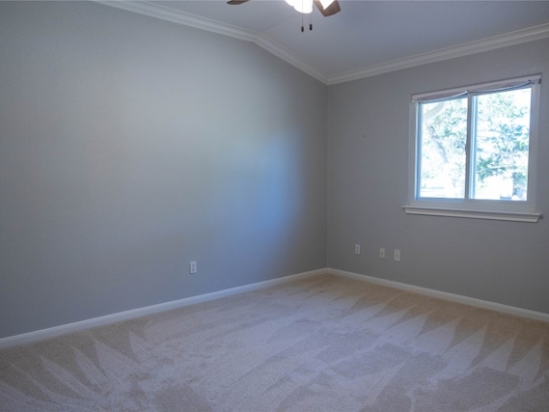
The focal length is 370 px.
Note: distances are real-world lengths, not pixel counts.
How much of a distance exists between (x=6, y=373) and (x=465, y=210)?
4.09m

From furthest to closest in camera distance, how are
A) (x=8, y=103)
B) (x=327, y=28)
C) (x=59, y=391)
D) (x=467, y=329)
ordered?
(x=327, y=28)
(x=467, y=329)
(x=8, y=103)
(x=59, y=391)

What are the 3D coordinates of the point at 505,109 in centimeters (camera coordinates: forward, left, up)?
(362, -219, 92)

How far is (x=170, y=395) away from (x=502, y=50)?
399cm

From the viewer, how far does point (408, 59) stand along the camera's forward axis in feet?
13.5

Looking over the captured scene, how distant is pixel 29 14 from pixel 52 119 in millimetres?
767

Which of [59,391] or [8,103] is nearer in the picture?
[59,391]

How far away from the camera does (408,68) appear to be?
4195 millimetres

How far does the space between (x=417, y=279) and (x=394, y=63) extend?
2.44 m

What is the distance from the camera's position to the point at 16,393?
2172 mm

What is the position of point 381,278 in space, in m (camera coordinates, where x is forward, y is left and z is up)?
(4.56, -1.29, -0.87)

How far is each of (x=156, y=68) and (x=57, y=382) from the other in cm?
265

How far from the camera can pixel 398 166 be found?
4334 mm

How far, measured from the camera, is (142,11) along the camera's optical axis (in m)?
3.30

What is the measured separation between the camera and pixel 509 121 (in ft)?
11.8

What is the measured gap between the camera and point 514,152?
3565mm

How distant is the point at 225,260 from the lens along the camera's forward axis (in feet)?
13.2

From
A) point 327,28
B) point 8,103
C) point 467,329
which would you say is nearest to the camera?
point 8,103

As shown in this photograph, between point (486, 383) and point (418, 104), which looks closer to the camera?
point (486, 383)

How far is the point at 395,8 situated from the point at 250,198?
230 centimetres

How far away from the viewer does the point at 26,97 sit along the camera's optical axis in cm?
277

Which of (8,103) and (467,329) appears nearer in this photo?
(8,103)

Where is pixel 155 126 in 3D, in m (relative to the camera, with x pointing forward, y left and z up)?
(3.46, 1.11, 0.74)
